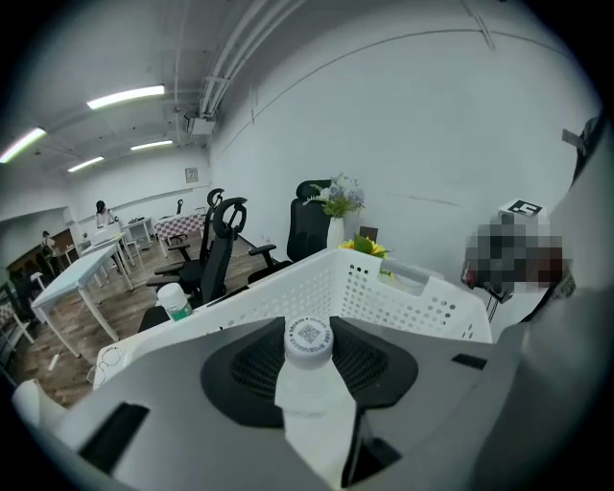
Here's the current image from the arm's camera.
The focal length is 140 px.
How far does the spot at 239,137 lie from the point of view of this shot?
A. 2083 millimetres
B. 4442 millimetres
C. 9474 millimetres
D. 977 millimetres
A
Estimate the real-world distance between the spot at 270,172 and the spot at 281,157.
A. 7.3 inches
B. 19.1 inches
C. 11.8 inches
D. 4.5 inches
C
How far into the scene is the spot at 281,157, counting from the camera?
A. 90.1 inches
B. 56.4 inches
B
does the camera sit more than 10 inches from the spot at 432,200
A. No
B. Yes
B
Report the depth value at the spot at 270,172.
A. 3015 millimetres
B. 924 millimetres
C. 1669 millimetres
C
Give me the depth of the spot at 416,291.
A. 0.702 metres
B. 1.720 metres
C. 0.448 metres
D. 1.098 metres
C
